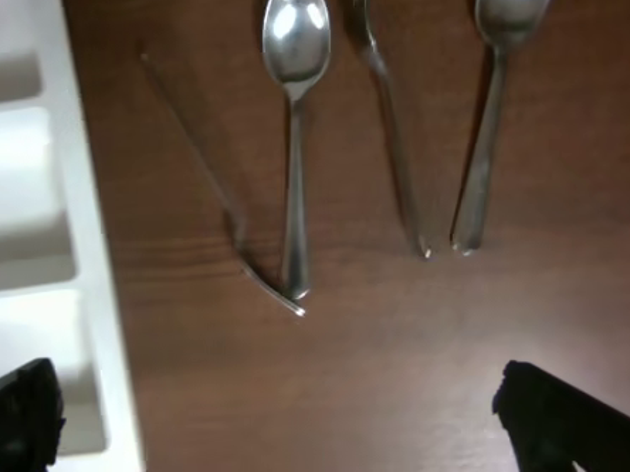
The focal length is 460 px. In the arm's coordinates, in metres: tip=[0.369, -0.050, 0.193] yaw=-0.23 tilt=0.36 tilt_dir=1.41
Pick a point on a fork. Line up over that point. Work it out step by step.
Fork: at (192, 143)
Spot straight below the gripper: (288, 247)
Error right in the picture ≈ -0.062 m
Error up in the picture ≈ 0.066 m
Picture right, in the arm's axes = (cos(yaw), sin(yaw)) = (cos(-0.23), sin(-0.23)) = (0.974, -0.228)
Picture up, in the arm's axes = (-sin(yaw), cos(yaw)) = (0.228, 0.974)
Move = error right · picture right + error up · picture up = -0.062 · (0.974, -0.228) + 0.066 · (0.228, 0.974) = (-0.045, 0.078) m
New position = tip + move = (0.369, -0.050) + (-0.045, 0.078) = (0.324, 0.028) m
Length of the move = √((-0.045)² + 0.078²) = 0.090 m
Lined up to begin with (within 0.02 m)? 0.090 ≥ 0.02, so no
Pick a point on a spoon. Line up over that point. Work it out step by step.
Spoon: at (297, 47)
Spot straight below the gripper: (288, 247)
Error right in the picture ≈ 0.005 m
Error up in the picture ≈ 0.121 m
Picture right, in the arm's axes = (cos(yaw), sin(yaw)) = (cos(-0.23), sin(-0.23)) = (0.974, -0.228)
Picture up, in the arm's axes = (-sin(yaw), cos(yaw)) = (0.228, 0.974)
Move = error right · picture right + error up · picture up = 0.005 · (0.974, -0.228) + 0.121 · (0.228, 0.974) = (0.032, 0.117) m
New position = tip + move = (0.369, -0.050) + (0.032, 0.117) = (0.401, 0.067) m
Length of the move = √(0.032² + 0.117²) = 0.121 m
Lined up to begin with (within 0.02 m)? 0.121 ≥ 0.02, so no
